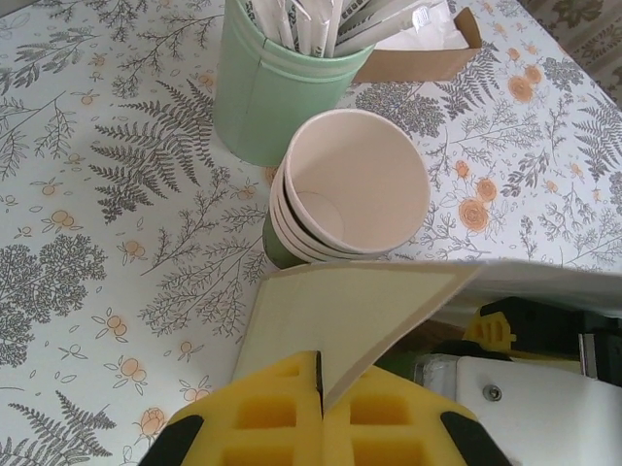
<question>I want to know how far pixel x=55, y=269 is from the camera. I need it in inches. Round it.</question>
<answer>Its depth is about 12 inches.</answer>
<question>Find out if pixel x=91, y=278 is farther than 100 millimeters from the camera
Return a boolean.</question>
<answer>true</answer>
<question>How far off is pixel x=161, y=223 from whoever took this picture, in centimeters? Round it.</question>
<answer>33 centimeters or so.</answer>
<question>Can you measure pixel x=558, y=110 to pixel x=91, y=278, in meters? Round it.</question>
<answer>~0.60 meters</answer>
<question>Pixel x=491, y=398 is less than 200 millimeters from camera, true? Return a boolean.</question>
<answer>true</answer>
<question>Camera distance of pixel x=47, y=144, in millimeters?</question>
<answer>Roughly 315 millimeters from the viewpoint.</answer>
